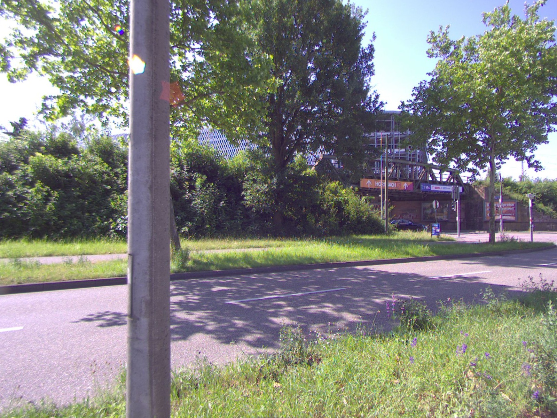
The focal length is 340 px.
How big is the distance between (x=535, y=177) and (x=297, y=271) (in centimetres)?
5695

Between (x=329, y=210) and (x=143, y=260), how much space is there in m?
19.4

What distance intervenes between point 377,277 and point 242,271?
12.2 feet

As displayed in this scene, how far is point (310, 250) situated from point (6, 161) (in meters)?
20.3

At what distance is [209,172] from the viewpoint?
26.6m

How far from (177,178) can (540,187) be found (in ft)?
166

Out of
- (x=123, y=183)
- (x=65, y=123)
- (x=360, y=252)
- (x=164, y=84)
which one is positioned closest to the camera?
(x=123, y=183)

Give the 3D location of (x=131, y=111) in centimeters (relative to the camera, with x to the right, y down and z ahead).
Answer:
(-74, -47, 172)

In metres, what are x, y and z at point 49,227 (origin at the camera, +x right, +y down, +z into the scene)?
(-12.11, 0.96, 17.98)

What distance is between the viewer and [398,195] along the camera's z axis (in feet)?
184

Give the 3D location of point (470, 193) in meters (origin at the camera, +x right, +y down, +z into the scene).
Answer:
(28.25, -2.18, 51.01)

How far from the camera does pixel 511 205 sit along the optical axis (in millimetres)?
48116

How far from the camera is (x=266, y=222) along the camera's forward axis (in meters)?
24.4

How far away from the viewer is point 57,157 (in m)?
22.9

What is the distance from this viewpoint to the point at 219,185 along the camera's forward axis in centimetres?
2638

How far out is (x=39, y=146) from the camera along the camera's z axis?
21628 millimetres

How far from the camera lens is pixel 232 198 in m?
24.7

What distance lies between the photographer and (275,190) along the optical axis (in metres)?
24.9

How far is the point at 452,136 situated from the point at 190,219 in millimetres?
18036

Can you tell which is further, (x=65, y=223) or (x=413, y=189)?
(x=413, y=189)

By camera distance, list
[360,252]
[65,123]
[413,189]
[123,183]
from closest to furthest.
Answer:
[123,183]
[360,252]
[413,189]
[65,123]

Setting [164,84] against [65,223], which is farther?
[65,223]
